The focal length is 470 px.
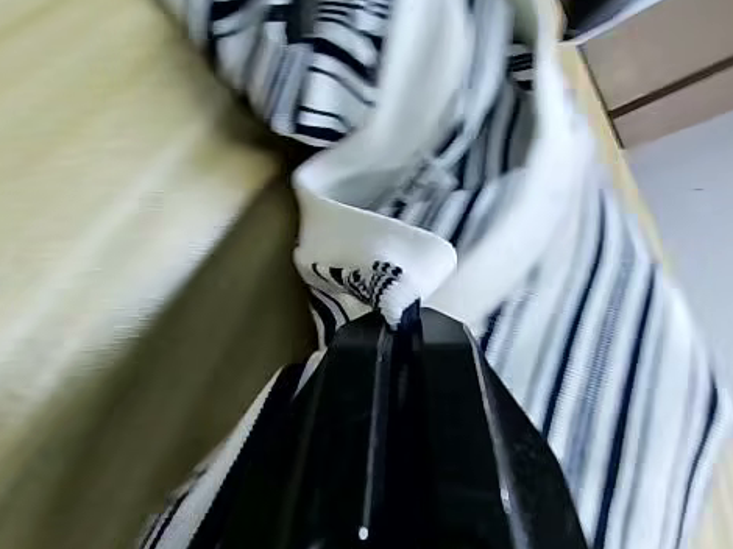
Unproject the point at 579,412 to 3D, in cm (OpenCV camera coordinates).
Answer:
(6.2, 4.0, 13.1)

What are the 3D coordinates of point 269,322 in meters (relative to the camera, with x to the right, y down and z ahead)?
(-0.024, 0.012, 0.122)

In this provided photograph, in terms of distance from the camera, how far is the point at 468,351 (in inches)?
2.84

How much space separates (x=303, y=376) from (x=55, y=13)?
9.4cm

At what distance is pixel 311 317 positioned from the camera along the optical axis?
0.433ft

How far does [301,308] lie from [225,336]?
25 mm

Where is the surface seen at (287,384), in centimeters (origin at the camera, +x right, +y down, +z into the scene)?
(-1.3, 1.9, 8.2)

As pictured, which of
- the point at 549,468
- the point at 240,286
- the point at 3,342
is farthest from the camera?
the point at 240,286

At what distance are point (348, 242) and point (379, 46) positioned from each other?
54 millimetres

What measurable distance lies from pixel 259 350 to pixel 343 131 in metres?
0.059

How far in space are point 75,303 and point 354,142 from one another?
7.2 cm

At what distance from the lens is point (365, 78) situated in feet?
0.402

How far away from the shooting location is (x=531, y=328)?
13.1 centimetres

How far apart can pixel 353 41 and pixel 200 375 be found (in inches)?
3.45

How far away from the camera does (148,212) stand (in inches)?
4.29

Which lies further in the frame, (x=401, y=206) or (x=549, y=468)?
(x=401, y=206)

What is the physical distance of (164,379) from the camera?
0.100 m

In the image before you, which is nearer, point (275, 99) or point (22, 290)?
point (22, 290)

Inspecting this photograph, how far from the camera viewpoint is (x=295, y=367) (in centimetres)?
8.8

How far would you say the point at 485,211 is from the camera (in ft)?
0.403

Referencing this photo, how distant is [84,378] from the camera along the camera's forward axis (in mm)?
90

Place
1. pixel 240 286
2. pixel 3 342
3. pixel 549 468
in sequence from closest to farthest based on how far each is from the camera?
pixel 549 468, pixel 3 342, pixel 240 286

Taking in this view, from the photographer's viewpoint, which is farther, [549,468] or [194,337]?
[194,337]
